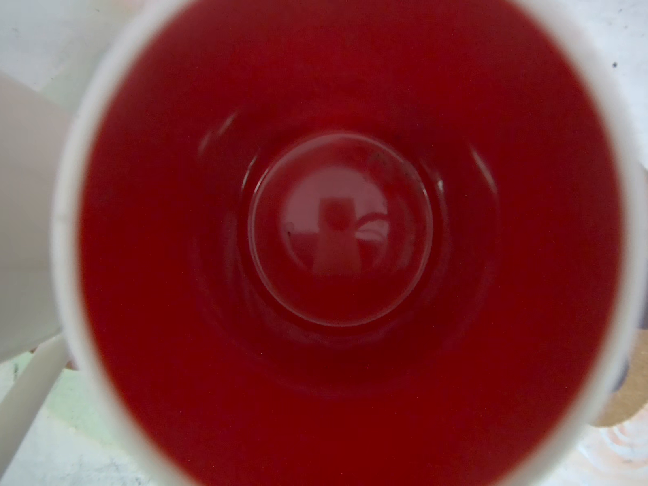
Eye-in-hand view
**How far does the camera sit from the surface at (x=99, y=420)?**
140 millimetres

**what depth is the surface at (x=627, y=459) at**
129 millimetres

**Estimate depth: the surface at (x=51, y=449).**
141 millimetres

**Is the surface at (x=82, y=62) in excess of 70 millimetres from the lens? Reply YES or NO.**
YES

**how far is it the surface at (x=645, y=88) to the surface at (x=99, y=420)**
309 millimetres

